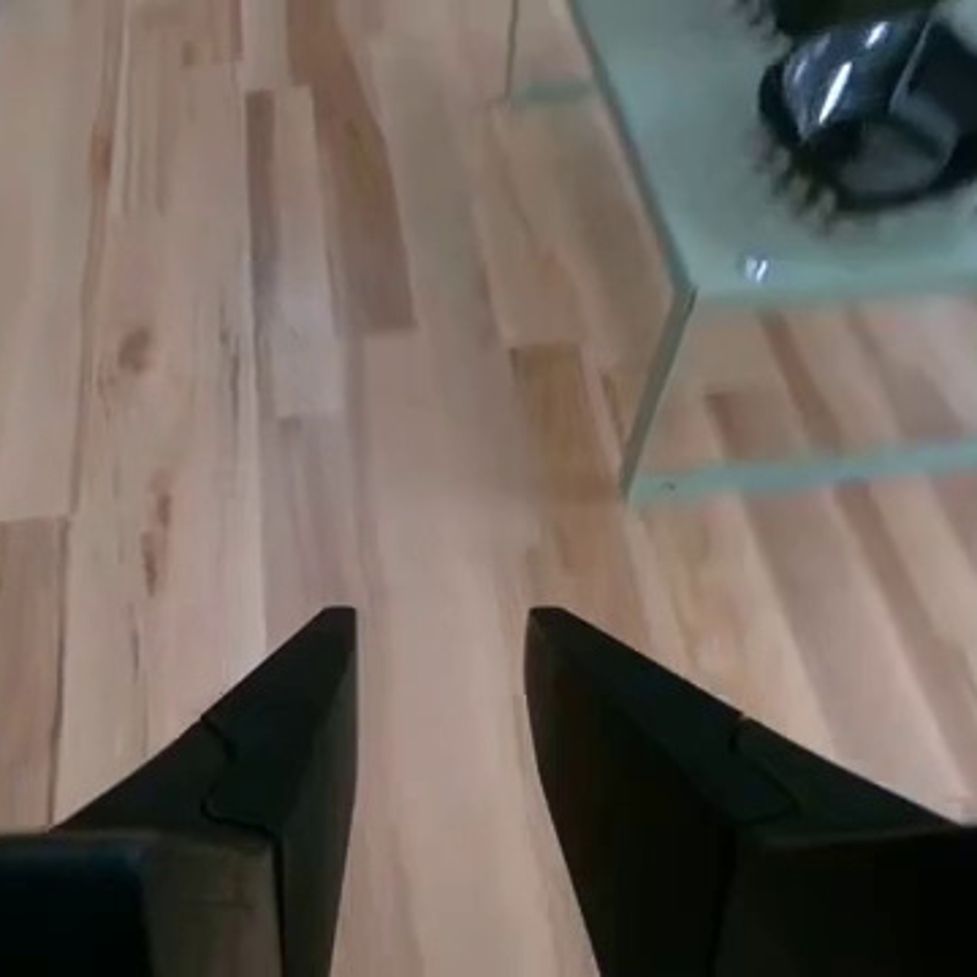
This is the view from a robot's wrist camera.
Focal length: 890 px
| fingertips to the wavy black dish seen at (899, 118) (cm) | 29.4 |
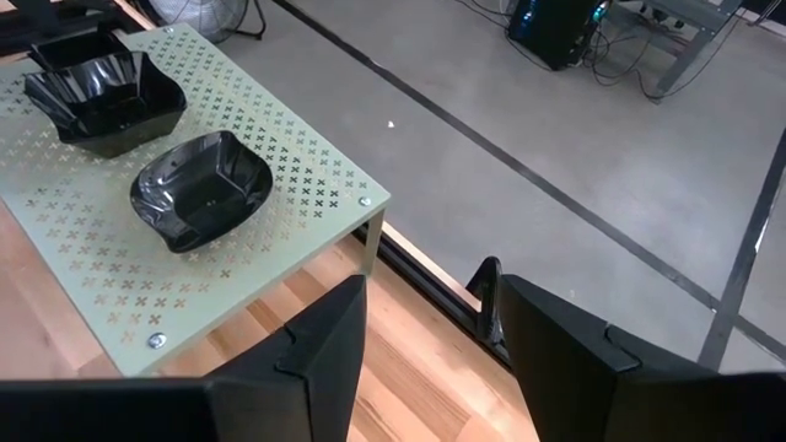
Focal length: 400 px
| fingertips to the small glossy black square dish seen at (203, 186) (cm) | 24.8 |
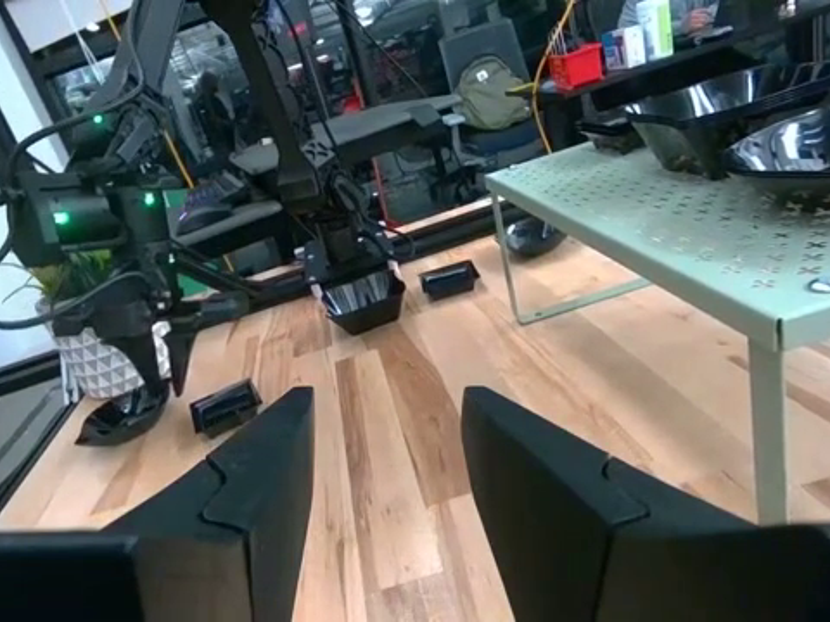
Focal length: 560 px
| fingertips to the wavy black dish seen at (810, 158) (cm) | 22.7 |
